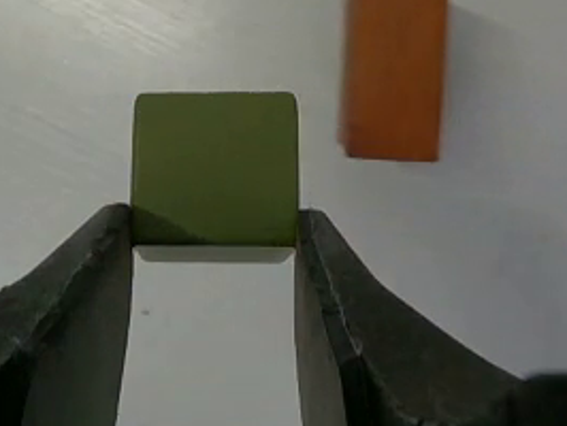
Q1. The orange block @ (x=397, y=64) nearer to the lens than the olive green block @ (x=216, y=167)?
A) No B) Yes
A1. A

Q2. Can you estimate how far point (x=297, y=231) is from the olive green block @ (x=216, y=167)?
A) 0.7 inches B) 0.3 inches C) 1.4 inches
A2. A

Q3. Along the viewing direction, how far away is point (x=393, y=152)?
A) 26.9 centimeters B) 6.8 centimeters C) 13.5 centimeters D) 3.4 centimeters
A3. A

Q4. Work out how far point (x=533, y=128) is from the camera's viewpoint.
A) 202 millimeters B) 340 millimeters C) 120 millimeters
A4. B

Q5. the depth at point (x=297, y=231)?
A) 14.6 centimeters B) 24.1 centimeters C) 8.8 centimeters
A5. A

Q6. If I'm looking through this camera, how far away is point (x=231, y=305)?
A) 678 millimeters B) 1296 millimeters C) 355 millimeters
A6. C

